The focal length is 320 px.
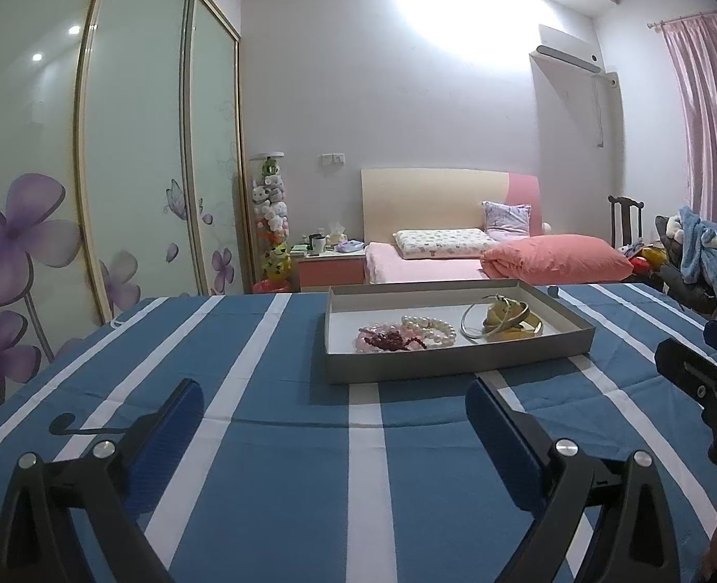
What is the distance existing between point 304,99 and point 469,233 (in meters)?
1.57

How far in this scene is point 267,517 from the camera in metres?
0.16

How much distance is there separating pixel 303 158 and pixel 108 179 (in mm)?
1593

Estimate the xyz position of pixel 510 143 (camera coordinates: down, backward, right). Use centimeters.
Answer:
(-119.1, -218.8, 125.4)

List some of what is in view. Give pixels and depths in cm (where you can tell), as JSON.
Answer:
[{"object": "silver bangle", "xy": [472, 321]}, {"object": "nightstand", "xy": [332, 264], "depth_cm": 208.8}, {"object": "pearl bracelet", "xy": [433, 326]}, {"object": "shallow grey tray", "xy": [456, 363], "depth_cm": 30.5}, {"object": "pink bed", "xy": [467, 261], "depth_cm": 188.1}, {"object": "striped cloth", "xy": [285, 475], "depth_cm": 19.6}]

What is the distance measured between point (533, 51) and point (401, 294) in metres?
2.93

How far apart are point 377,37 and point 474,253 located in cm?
181.9

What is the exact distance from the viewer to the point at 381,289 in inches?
19.39

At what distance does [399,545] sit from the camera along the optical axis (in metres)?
0.14

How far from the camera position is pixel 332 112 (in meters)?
2.10

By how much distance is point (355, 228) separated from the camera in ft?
7.79

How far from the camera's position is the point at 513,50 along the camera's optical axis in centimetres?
192.1

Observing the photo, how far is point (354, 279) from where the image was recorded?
6.953 feet

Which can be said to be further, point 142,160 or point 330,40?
point 330,40

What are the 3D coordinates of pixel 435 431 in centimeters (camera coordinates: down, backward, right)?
(11.3, -23.7, 6.4)

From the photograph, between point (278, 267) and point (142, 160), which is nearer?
point (142, 160)

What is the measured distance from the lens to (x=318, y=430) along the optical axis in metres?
0.24

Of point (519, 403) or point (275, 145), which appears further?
point (275, 145)
